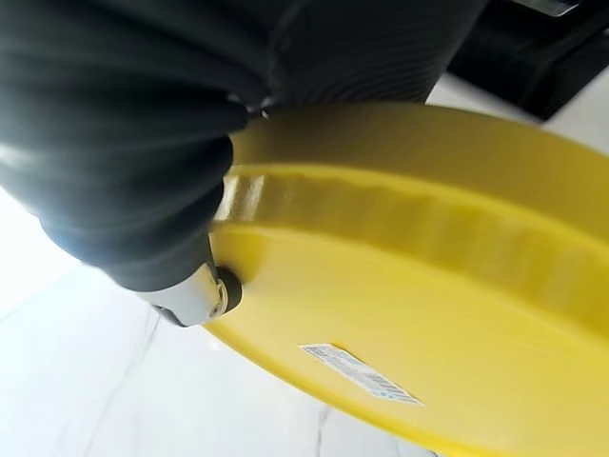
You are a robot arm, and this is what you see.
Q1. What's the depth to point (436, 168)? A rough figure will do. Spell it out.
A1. Sixty-one millimetres.

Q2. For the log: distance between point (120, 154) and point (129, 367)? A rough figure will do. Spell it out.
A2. Seven hundred thirty-eight millimetres.

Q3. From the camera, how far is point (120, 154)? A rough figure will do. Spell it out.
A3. Forty-nine millimetres.

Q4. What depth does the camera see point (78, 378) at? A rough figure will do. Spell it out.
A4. Six hundred forty-nine millimetres.

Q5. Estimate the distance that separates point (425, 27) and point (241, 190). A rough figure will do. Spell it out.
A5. Sixty millimetres.

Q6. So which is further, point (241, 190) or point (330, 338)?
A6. Point (330, 338).

